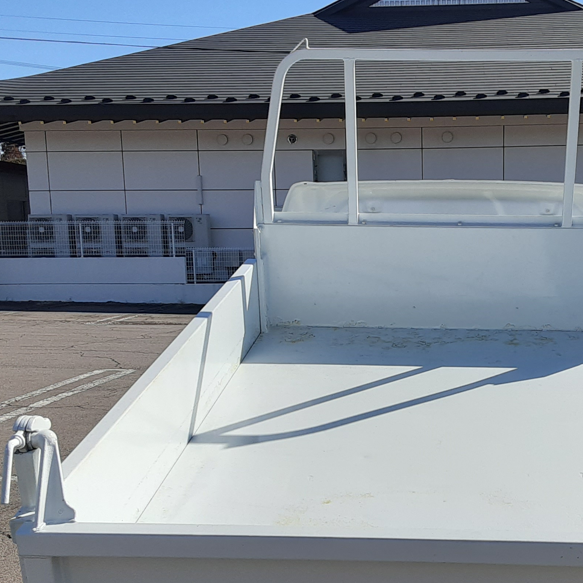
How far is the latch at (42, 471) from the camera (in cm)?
147.0
